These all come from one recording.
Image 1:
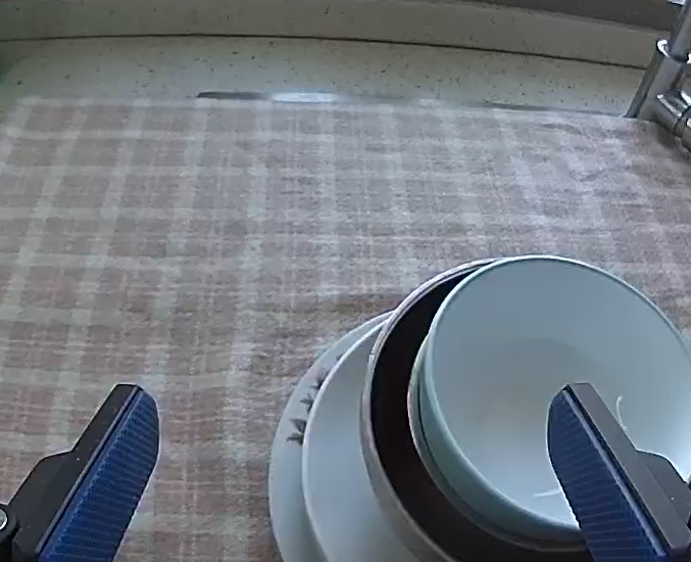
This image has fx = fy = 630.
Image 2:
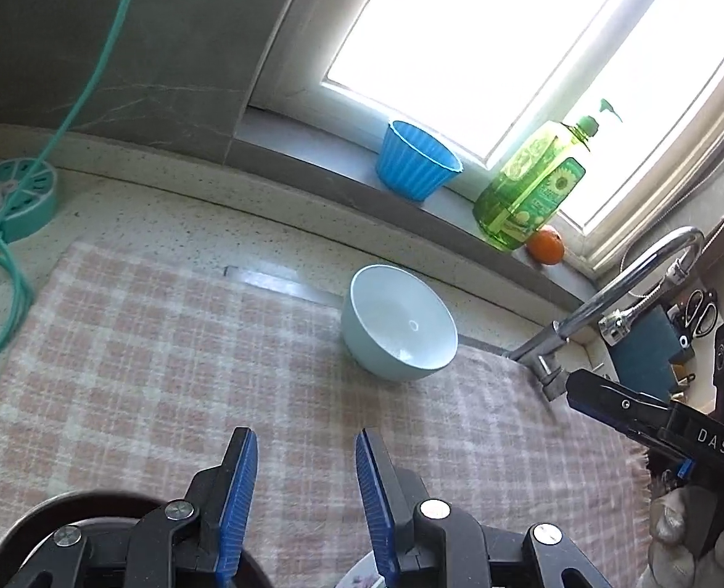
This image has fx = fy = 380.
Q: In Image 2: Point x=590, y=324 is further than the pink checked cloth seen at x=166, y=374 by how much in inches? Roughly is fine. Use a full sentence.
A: With the pink checked cloth seen at x=166, y=374 set to zero depth, point x=590, y=324 sits at 18 in.
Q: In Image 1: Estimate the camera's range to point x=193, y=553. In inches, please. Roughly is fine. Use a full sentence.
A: The z-distance from the camera to point x=193, y=553 is 11 in.
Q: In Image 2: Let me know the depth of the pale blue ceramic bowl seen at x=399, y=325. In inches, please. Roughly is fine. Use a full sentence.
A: Relative to the camera, the pale blue ceramic bowl seen at x=399, y=325 sits at a depth of 14 in.
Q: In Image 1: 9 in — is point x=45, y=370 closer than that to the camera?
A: No.
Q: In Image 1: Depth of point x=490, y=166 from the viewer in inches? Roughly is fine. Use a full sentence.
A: The depth of point x=490, y=166 is 18 in.
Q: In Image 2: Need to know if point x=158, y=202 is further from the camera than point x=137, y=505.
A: Yes.
